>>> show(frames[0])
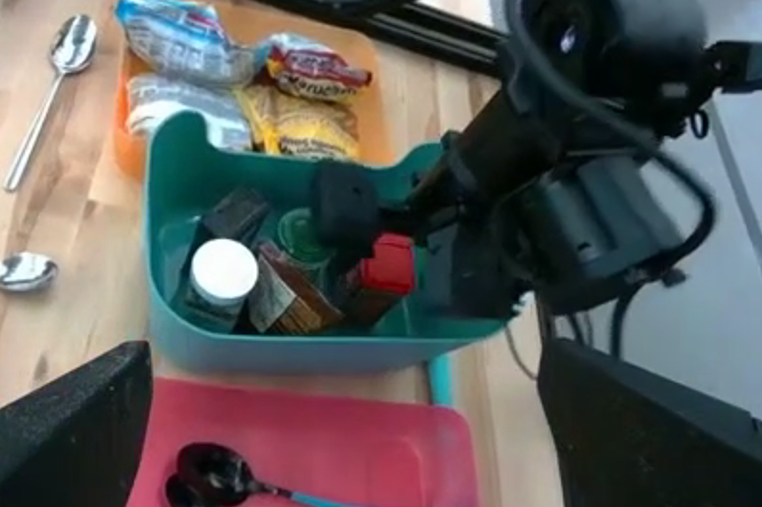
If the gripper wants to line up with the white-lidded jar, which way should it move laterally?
left
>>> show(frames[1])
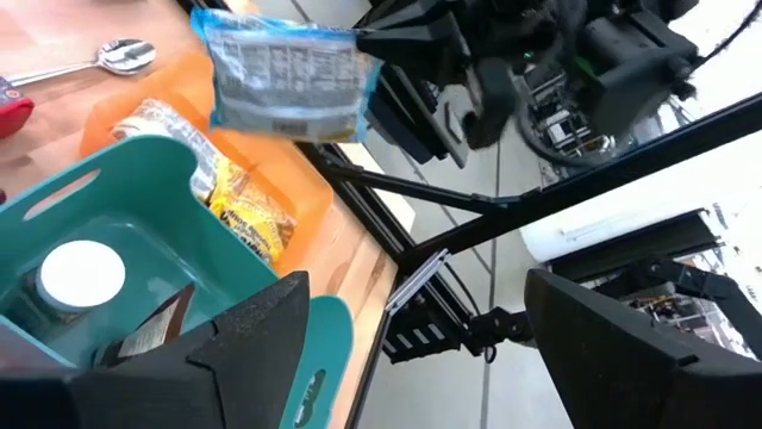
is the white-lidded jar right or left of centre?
left
